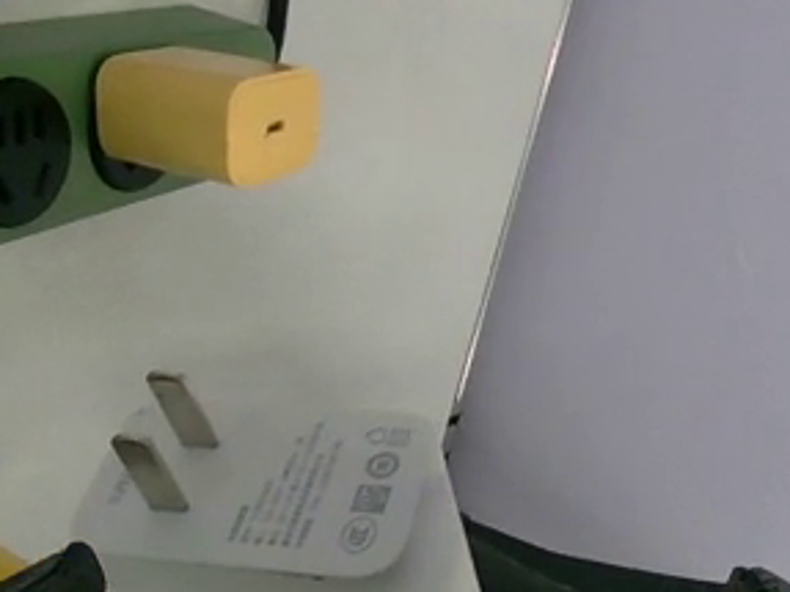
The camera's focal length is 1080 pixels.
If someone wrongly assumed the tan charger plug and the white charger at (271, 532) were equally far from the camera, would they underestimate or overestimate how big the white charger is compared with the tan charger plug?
overestimate
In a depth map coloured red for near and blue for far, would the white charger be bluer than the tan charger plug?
no
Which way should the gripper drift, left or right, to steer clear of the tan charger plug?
right
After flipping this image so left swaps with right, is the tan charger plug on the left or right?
right
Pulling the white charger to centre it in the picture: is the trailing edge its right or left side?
left
